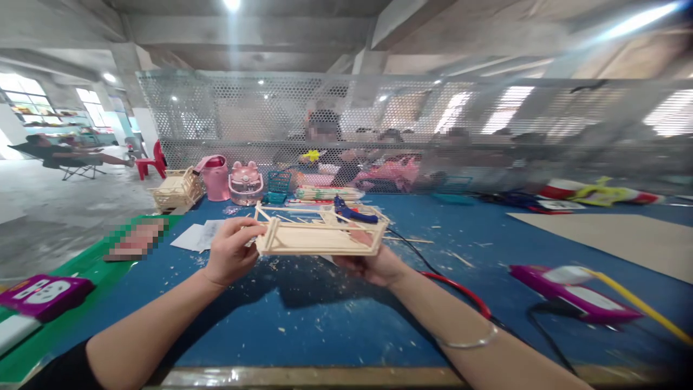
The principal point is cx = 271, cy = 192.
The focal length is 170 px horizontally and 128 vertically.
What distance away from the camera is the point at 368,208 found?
524mm

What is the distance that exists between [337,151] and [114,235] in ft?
3.352

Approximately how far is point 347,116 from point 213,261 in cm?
468.4

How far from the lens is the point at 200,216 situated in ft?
1.729

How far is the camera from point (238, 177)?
0.552 meters

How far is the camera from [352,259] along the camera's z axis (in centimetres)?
26.7

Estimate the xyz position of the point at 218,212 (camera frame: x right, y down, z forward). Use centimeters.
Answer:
(-17.1, 8.4, 55.1)

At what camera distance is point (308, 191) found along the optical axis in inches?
24.33

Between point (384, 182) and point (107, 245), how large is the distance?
2.953 ft

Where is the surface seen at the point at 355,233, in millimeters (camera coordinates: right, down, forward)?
(118, 77, 243)

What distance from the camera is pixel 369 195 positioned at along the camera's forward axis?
69.0cm

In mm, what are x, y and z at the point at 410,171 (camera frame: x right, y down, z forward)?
(576, -113, 715)

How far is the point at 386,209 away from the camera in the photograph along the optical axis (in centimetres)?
58.3

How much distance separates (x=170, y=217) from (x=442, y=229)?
770 millimetres

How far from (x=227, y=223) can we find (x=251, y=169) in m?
0.370

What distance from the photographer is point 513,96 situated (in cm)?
407.0

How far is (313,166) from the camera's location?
0.986m
